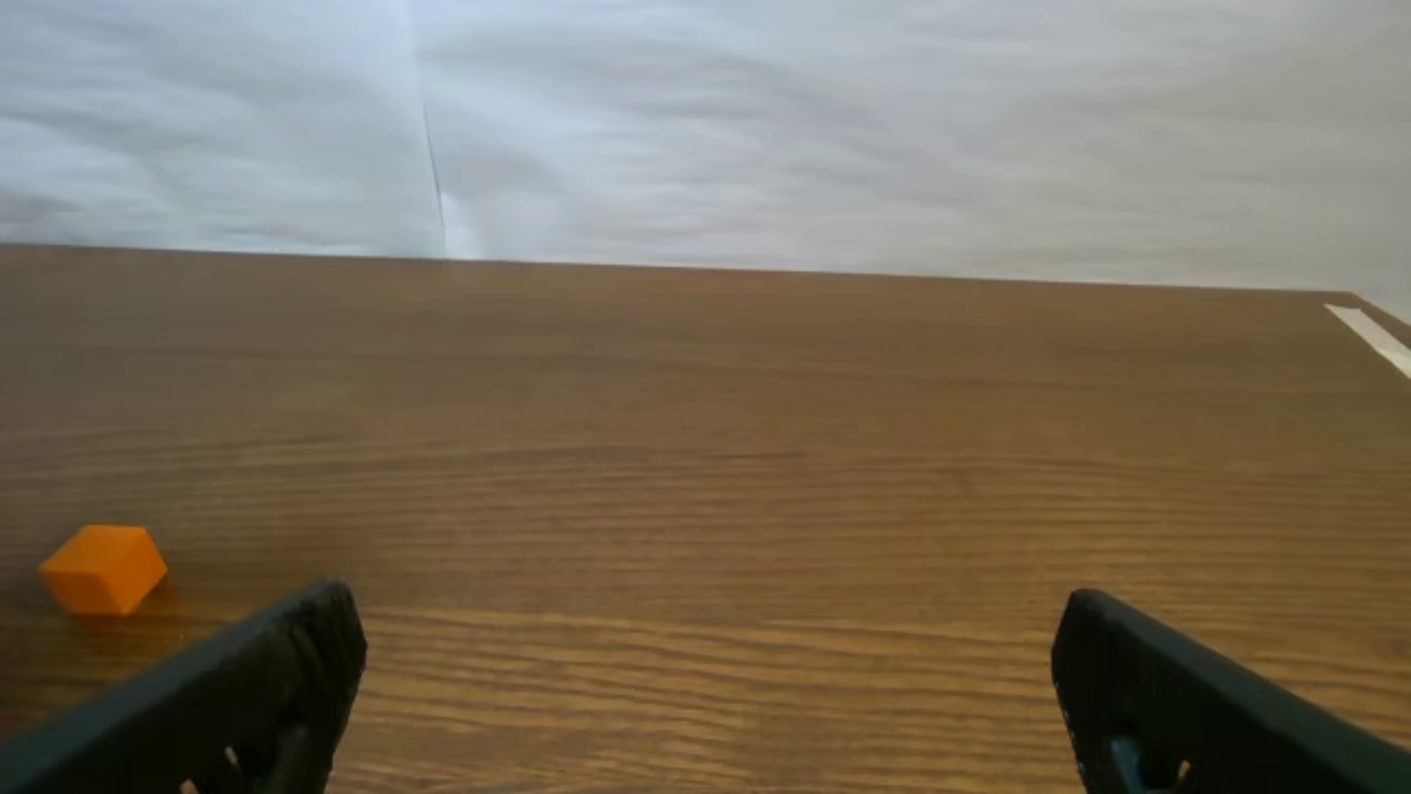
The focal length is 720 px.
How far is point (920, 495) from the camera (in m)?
0.39
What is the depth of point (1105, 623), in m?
0.09
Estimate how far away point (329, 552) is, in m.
0.34
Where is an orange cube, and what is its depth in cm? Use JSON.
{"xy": [104, 570], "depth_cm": 29.4}
